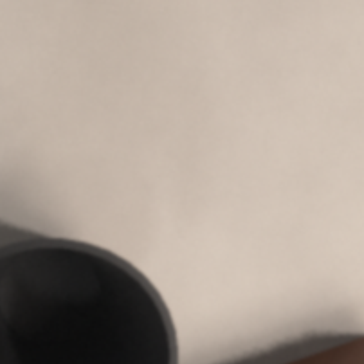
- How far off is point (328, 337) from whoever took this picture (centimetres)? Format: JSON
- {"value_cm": 26.3}
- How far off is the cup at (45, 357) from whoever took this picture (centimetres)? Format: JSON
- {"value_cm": 18.8}
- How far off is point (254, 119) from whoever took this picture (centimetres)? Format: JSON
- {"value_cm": 24.6}
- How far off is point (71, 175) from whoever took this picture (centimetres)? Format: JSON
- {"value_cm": 21.3}
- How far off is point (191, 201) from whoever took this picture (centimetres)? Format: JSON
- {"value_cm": 23.4}
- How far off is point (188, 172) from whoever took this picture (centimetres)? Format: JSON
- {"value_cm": 23.3}
